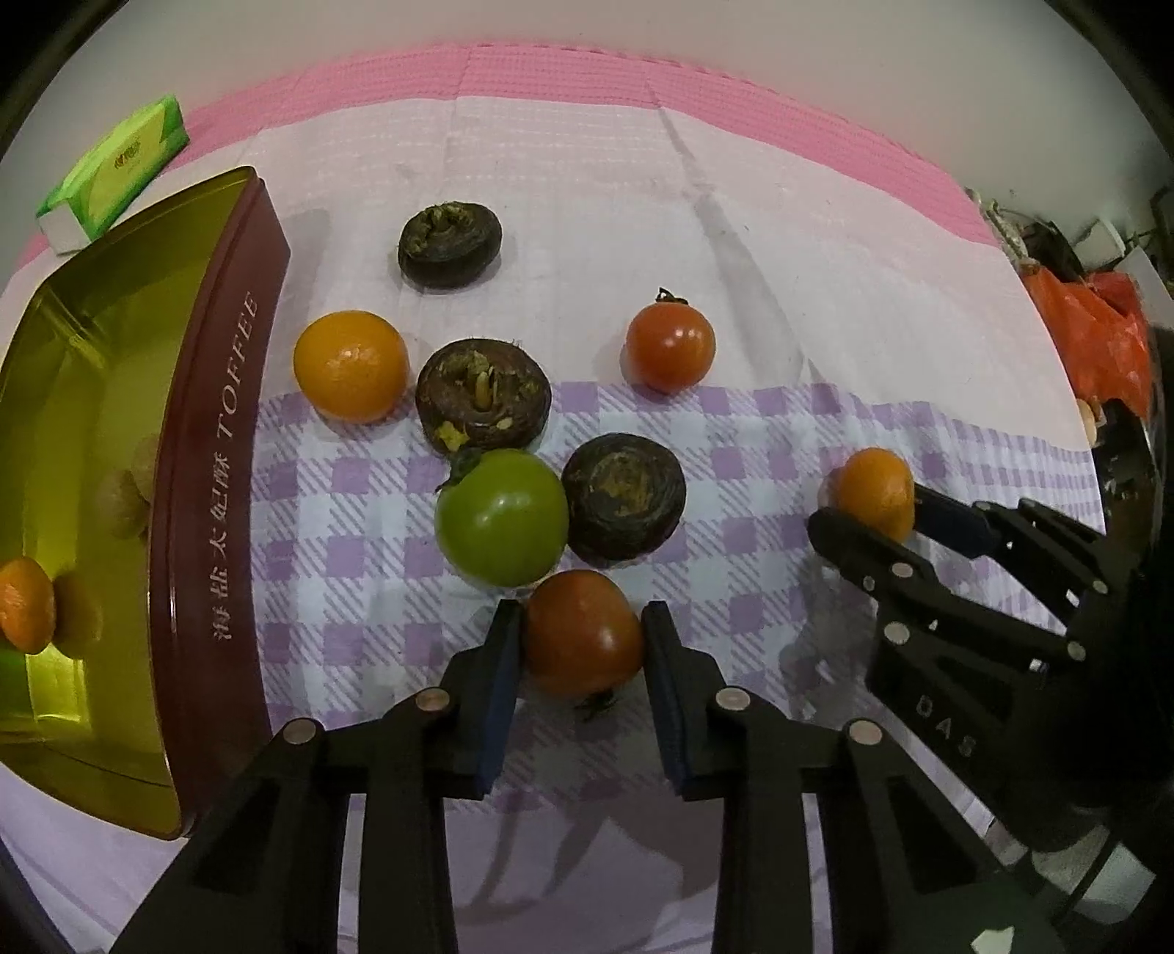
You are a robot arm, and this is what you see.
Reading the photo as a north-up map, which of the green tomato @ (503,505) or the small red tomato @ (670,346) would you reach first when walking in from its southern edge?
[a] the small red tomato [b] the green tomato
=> [b]
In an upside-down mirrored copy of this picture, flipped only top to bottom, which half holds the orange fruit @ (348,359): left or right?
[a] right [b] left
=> [b]
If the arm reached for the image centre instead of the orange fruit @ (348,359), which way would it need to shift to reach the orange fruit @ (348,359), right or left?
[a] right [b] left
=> [b]
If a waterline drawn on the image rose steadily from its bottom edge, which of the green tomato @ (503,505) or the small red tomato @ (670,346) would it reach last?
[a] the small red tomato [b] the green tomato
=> [a]
